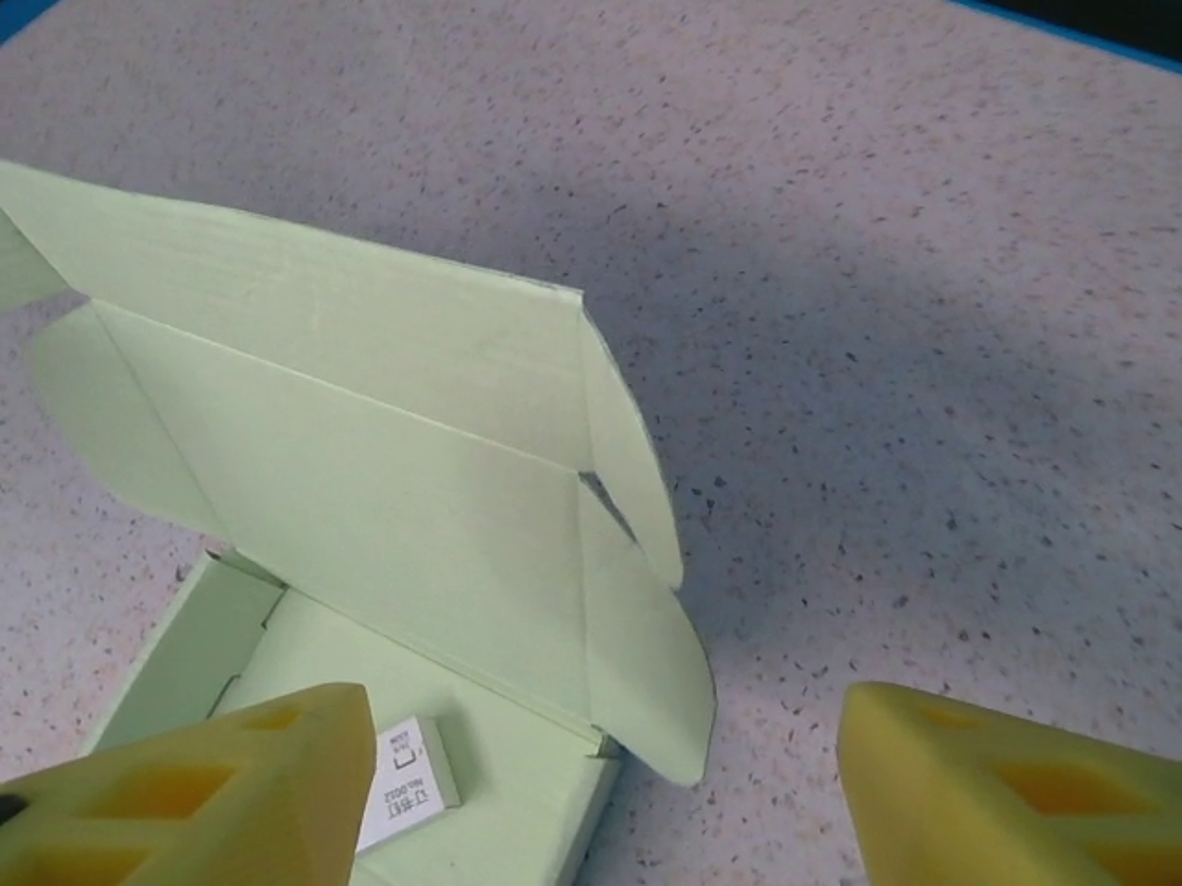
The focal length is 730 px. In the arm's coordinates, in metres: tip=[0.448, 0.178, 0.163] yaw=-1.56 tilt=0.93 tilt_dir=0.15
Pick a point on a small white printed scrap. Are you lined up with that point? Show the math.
Small white printed scrap: pixel (412, 792)
Going straight down, the gripper lands at: (665, 753)
Gap right in the image ≈ -0.085 m
Gap up in the image ≈ -0.007 m
Image right, in the arm's axes = (cos(yaw), sin(yaw)) = (cos(-1.56), sin(-1.56)) = (0.011, -1.000)
Image up, in the arm's axes = (-sin(yaw), cos(yaw)) = (1.000, 0.011)
Move = gap right × image right + gap up × image up = -0.085 × (0.011, -1.000) + (-0.007) × (1.000, 0.011) = (-0.008, 0.085) m
New position = tip + move = (0.448, 0.178) + (-0.008, 0.085) = (0.440, 0.263) m
Distance to move = √((-0.008)² + 0.085²) = 0.085 m
Lined up (within 0.02 m)? 0.085 ≥ 0.02, so no
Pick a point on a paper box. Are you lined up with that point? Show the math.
Paper box: pixel (409, 434)
Going straight down, the gripper lands at: (665, 753)
Gap right in the image ≈ -0.044 m
Gap up in the image ≈ 0.057 m
Image right, in the arm's axes = (cos(yaw), sin(yaw)) = (cos(-1.56), sin(-1.56)) = (0.011, -1.000)
Image up, in the arm's axes = (-sin(yaw), cos(yaw)) = (1.000, 0.011)
Move = gap right × image right + gap up × image up = -0.044 × (0.011, -1.000) + 0.057 × (1.000, 0.011) = (0.057, 0.045) m
New position = tip + move = (0.448, 0.178) + (0.057, 0.045) = (0.505, 0.223) m
Distance to move = √(0.057² + 0.045²) = 0.073 m
Lined up (within 0.02 m)? 0.073 ≥ 0.02, so no
